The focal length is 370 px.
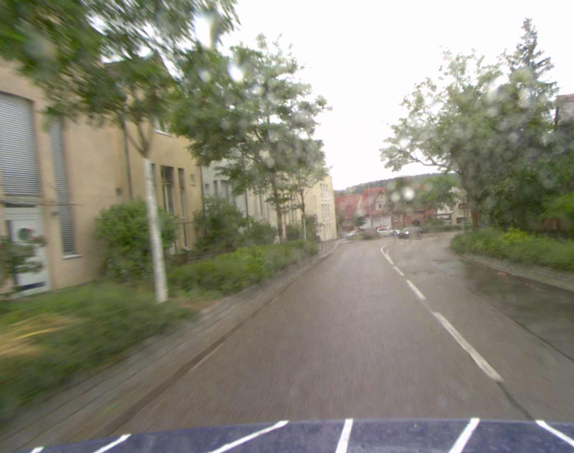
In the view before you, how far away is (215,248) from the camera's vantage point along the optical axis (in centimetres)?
1956

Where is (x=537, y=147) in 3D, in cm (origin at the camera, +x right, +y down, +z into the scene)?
(1717, -540, 2291)

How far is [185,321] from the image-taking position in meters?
5.73

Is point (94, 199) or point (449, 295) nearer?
point (449, 295)

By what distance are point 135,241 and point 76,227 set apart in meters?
1.73

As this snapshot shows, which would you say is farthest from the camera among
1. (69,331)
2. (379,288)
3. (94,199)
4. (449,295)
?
(94,199)

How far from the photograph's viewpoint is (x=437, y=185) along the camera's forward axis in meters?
57.4

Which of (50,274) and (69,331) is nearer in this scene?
(69,331)

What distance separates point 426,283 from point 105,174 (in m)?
10.5

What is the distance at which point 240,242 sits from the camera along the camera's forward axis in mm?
21290

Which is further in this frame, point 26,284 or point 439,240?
point 439,240

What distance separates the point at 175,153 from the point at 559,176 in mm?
19515

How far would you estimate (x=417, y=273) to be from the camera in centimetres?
1348

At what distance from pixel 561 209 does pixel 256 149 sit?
46.0 ft

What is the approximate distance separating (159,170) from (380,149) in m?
12.0

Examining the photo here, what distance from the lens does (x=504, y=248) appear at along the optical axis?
41.1 ft

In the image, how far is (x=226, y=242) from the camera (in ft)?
65.4

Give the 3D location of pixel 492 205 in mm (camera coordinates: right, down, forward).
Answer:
(12732, -1338, 21040)

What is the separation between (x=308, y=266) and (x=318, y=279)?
3.58 metres

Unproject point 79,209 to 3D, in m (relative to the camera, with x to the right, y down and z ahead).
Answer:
(-5.66, -0.47, 11.76)

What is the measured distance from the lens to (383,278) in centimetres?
1234

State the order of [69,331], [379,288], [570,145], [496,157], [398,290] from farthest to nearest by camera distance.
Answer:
[496,157] → [570,145] → [379,288] → [398,290] → [69,331]

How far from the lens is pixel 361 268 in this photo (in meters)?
16.1
